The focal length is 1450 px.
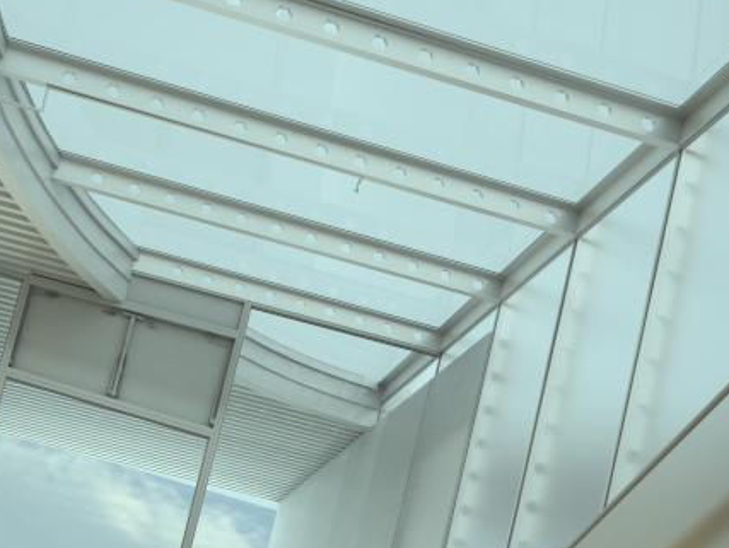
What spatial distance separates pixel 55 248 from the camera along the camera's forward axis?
1282 centimetres

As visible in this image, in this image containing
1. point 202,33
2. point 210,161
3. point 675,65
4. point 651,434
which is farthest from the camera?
point 210,161

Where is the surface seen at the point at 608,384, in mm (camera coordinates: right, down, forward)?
(1595, 715, 9655)

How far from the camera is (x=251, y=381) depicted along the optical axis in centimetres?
1402

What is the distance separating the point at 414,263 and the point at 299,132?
240 cm

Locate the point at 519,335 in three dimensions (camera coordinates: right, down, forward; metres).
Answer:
(1.26, 0.50, 12.10)

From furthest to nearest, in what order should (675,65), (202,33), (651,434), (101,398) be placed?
(101,398), (202,33), (675,65), (651,434)

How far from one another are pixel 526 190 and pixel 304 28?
2615 mm

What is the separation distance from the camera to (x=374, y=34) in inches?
377

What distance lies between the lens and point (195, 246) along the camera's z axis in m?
13.8

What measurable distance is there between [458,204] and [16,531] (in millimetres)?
5004

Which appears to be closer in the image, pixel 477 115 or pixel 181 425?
pixel 477 115

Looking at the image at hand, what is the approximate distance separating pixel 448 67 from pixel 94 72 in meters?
2.69

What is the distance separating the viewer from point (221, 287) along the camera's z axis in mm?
14224

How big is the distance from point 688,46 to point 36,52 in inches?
175

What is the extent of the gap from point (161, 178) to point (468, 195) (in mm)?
2683

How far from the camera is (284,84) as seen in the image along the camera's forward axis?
10.6 m

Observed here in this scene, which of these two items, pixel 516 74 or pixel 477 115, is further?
pixel 477 115

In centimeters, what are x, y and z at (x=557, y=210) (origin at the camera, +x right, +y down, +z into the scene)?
(145, -43, 1149)

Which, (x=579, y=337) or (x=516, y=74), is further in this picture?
(x=579, y=337)

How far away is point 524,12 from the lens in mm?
9223

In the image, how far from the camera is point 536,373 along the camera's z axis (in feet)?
37.0

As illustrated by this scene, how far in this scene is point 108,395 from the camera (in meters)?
13.7
